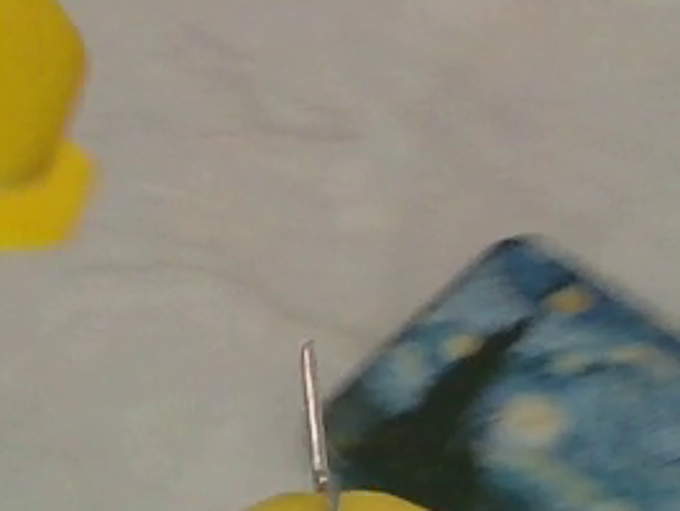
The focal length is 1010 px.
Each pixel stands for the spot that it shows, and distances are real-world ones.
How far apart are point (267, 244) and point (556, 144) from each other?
0.168m

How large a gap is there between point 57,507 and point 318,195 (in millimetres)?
206

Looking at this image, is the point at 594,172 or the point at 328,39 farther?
the point at 328,39

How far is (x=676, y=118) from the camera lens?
553 mm

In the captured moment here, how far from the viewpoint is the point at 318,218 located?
0.533 m

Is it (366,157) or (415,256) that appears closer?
(415,256)

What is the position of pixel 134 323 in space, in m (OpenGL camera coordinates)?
(-0.102, -0.033, -0.502)

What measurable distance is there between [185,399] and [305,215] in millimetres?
121

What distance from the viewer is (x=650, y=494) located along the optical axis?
0.346 metres

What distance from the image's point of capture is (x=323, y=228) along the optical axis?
20.82 inches

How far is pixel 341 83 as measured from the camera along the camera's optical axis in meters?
0.596

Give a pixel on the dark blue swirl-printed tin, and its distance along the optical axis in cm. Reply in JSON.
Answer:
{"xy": [637, 489], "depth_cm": 34.7}

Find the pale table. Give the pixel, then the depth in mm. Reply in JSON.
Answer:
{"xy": [586, 93], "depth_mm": 573}

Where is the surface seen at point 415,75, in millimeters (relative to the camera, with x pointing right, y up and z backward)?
(45, 108, -595)

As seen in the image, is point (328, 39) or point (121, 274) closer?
point (121, 274)

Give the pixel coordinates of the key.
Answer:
[318, 433]

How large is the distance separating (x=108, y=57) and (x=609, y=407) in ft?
1.323

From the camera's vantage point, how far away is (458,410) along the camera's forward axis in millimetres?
372

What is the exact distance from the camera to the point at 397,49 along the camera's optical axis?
610mm

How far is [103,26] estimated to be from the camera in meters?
0.652
